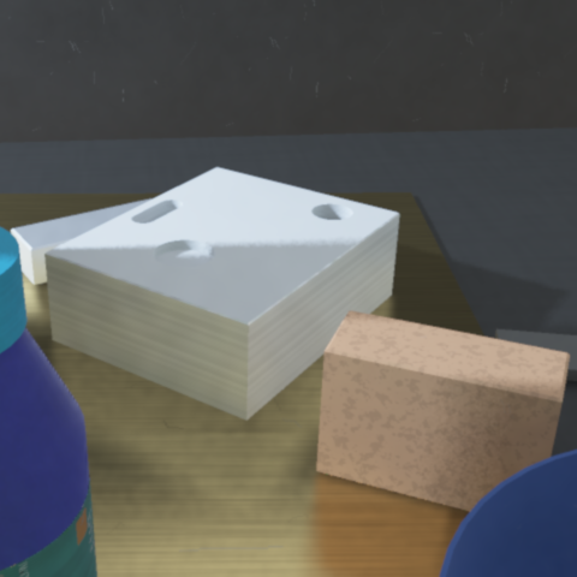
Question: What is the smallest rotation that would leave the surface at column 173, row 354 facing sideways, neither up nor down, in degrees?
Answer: 0°

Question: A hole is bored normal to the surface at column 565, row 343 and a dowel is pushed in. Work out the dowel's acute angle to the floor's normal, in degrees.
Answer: 0°

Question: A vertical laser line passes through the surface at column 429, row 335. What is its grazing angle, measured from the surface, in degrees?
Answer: 90°

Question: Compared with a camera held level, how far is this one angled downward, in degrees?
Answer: 28°

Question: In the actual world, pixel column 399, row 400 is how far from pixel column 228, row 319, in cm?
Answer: 6.2 cm

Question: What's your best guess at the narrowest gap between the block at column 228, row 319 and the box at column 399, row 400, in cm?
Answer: 2.7 cm

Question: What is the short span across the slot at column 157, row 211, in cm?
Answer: 1.0 cm

